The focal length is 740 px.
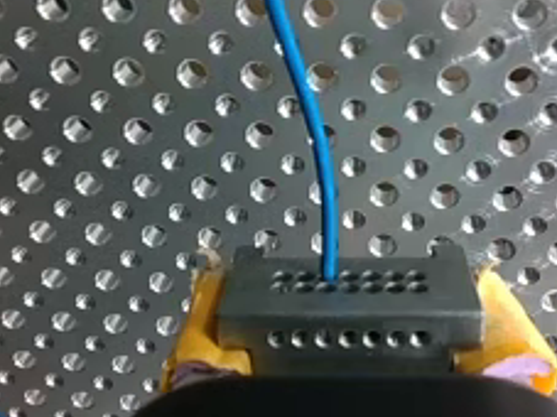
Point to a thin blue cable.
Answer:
(298, 67)

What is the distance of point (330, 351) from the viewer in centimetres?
12.7

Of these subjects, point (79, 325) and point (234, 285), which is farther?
point (79, 325)

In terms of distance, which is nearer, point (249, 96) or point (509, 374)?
point (509, 374)

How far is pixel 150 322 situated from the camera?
11.22 inches

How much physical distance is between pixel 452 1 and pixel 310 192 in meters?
0.077

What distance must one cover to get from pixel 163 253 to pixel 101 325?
4.4cm

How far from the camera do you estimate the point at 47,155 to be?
0.256 metres

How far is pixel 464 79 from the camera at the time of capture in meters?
0.220

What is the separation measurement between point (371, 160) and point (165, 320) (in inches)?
4.15

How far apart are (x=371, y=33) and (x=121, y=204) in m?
0.108

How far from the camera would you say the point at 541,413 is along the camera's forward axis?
0.086 meters

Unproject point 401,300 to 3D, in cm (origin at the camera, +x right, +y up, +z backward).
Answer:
(2.1, -1.6, -12.5)

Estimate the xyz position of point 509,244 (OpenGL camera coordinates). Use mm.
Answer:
(79, -12, -247)

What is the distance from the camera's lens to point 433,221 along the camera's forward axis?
0.244 meters

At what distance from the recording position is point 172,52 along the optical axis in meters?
0.229

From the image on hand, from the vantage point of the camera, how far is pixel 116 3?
227mm

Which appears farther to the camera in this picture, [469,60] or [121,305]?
[121,305]
